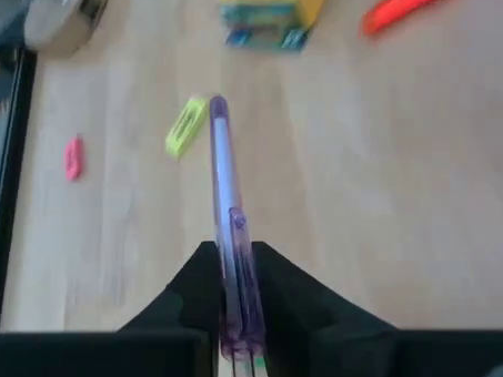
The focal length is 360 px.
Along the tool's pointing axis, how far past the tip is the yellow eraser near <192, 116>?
19.9 cm.
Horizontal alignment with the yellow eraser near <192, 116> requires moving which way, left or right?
Left.
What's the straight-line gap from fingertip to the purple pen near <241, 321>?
2.6 cm.
